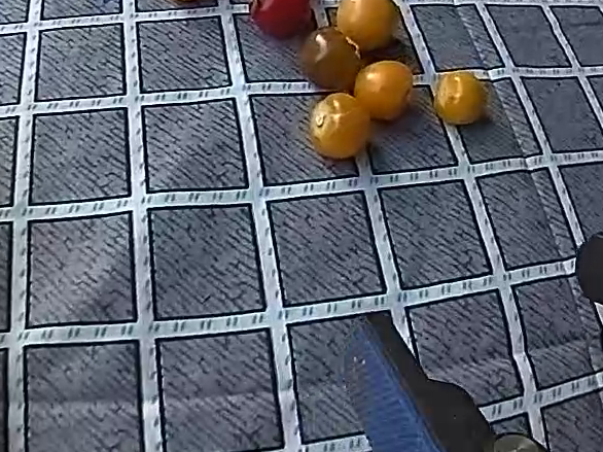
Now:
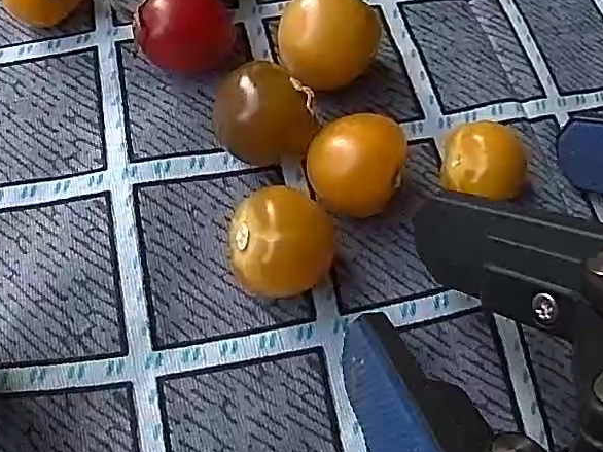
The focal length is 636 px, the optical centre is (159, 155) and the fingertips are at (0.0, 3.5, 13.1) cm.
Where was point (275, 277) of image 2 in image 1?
[335, 147]
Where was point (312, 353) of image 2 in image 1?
[357, 193]
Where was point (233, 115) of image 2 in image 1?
[311, 58]
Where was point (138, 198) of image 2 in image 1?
[252, 102]
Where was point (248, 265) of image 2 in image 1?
[322, 135]
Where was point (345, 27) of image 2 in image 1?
[379, 14]
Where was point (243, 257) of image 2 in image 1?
[316, 133]
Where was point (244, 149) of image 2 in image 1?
[316, 79]
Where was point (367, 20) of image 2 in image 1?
[392, 12]
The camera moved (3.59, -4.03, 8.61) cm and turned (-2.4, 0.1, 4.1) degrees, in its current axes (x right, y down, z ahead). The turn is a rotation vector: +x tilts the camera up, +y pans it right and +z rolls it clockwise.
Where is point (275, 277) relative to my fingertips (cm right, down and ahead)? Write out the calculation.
Match in image 1: (335, 147)
Lens distortion: small
Without the rotation = (335, 147) rotated by (2.4, -0.1, -4.1) degrees = (332, 108)
Disparity in y = 108 - 277 = -169 px
Pixels from centre = 108 - 155 = -47 px
Depth = (focal length * move down - pixels from centre * move ahead) / disparity = (636 * (-4.03) - (-47) * 8.61) / (-169) = (-2563.08 - (-404.67)) / (-169) = -2158.41 / (-169) = 12.8 cm
Right of the camera = (x - centre x) * depth / focal length = (275 - 159) * 12.8 / 636 = 2.3 cm
Down from the camera = (y - centre y) * depth / focal length = (277 - 155) * 12.8 / 636 = 2.5 cm
From the fingertips = (right, down, depth) - fingertips = (2.3, 2.5, 12.8) - (0.0, 3.5, 13.1) = (2.3, -1.0, -0.3) cm
Is that point where the fingertips would close? maybe
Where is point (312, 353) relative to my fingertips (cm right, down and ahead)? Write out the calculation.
Match in image 1: (357, 193)
Lens distortion: significant, but it mostly cancels in the depth
Without the rotation = (357, 193) rotated by (2.4, -0.1, -4.1) degrees = (357, 152)
Disparity in y = 152 - 353 = -201 px
Pixels from centre = 152 - 155 = -3 px
Depth = (focal length * move down - pixels from centre * move ahead) / disparity = (636 * (-4.03) - (-3) * 8.61) / (-201) = (-2563.08 - (-25.83)) / (-201) = -2537.25 / (-201) = 12.6 cm
Right of the camera ≈ 3.2 cm
Down from the camera ≈ 4.1 cm
From the fingertips = (right, down, depth) - fingertips = (3.2, 4.1, 12.6) - (0.0, 3.5, 13.1) = (3.2, 0.6, -0.5) cm
Is that point where the fingertips would close? maybe
